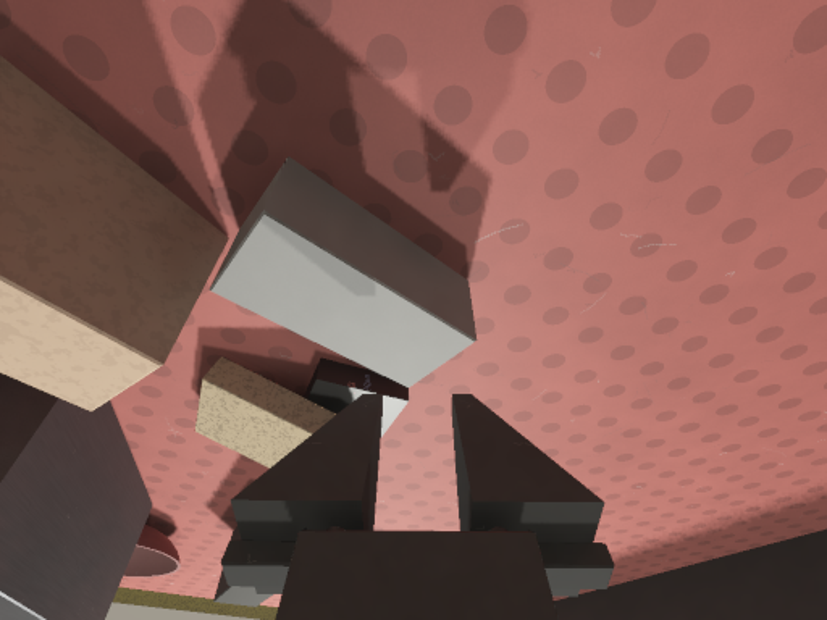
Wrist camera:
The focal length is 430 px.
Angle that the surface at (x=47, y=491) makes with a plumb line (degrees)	0
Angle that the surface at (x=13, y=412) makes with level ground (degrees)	90
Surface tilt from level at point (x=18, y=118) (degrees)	90
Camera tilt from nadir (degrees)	45
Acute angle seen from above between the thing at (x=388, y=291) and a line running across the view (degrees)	40
